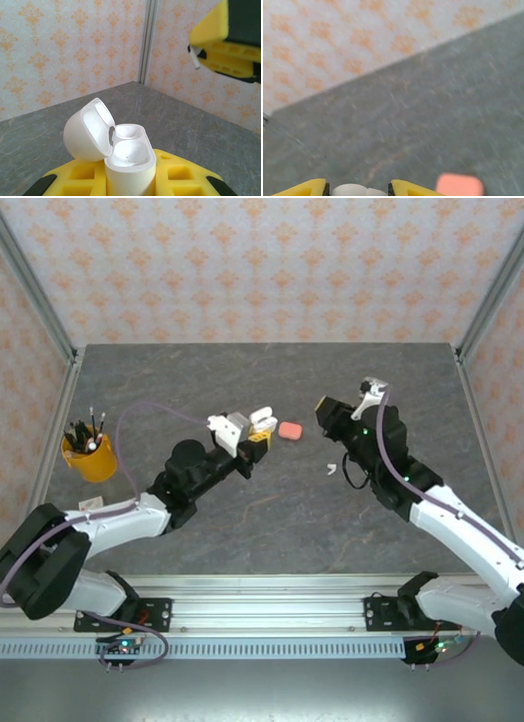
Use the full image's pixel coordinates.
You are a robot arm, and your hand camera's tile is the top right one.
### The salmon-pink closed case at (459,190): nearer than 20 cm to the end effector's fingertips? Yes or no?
no

